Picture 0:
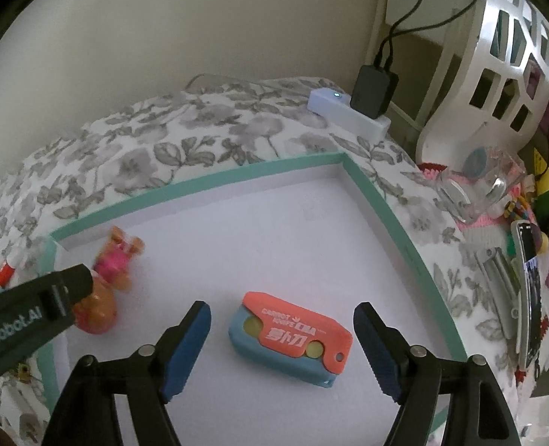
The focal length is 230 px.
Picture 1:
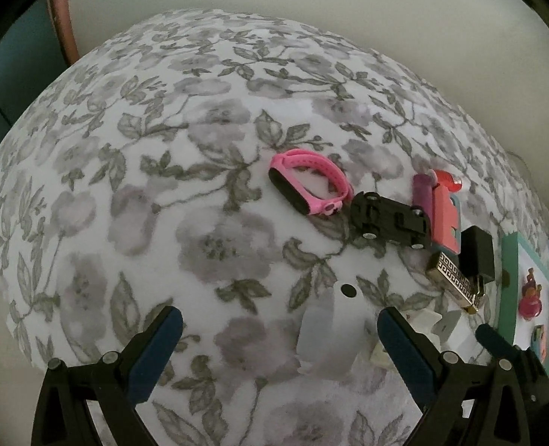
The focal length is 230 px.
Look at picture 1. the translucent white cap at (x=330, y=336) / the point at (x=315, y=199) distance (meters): 0.10
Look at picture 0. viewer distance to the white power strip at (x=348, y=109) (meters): 0.27
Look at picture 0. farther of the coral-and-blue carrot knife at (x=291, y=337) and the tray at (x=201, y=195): tray
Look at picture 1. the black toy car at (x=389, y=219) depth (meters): 0.16
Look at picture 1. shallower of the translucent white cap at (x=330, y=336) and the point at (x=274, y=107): translucent white cap at (x=330, y=336)
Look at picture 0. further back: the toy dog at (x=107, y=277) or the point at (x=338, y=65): point at (x=338, y=65)
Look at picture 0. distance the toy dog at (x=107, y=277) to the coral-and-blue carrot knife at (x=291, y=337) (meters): 0.12
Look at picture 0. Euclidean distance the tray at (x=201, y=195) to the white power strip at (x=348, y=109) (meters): 0.22
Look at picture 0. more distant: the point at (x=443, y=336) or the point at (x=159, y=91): point at (x=159, y=91)
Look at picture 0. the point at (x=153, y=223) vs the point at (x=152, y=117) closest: point at (x=153, y=223)
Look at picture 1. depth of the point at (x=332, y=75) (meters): 0.27
